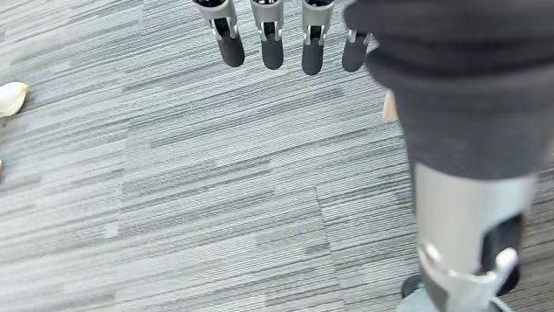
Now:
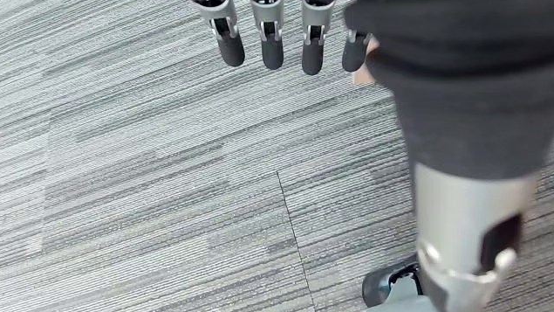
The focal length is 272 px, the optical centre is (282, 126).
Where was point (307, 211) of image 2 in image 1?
[339, 222]
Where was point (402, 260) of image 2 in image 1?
[418, 269]
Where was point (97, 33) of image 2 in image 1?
[169, 59]
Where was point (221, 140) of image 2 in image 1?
[269, 156]
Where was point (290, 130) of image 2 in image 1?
[327, 153]
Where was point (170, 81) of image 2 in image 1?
[229, 104]
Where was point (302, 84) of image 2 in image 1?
[338, 115]
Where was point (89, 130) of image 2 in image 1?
[161, 139]
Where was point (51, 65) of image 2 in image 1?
[130, 82]
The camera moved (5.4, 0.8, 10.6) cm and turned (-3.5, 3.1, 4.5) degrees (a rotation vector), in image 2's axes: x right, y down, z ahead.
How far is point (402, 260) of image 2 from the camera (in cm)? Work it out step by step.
Same point in image 1: (418, 269)
Lens distortion: small
Corrected for the turn = (418, 269) rotated by (3.5, -3.1, -4.5) degrees = (406, 235)
Parallax in y = 235 - 260 = -25 px
Pixels from centre = 235 - 126 = 109 px
Depth = (focal length * move down - pixels from centre * move ahead) / parallax = (272 * 0.8 - 109 * 10.6) / (-25) = (217.6 - 1155.4) / (-25) = -937.8 / (-25) = 37.5 cm
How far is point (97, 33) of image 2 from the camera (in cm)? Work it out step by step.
Same point in image 1: (169, 59)
Lens distortion: small
Corrected for the turn = (169, 59) rotated by (3.5, -3.1, -4.5) degrees = (143, 49)
Parallax in x = 143 - 97 = 46 px
Pixels from centre = 143 - 282 = -139 px
Depth = (focal length * move right - pixels from centre * move ahead) / parallax = (272 * 5.4 - (-139) * 10.6) / 46 = (1468.8 - (-1473.4)) / 46 = 2942.2 / 46 = 64.0 cm
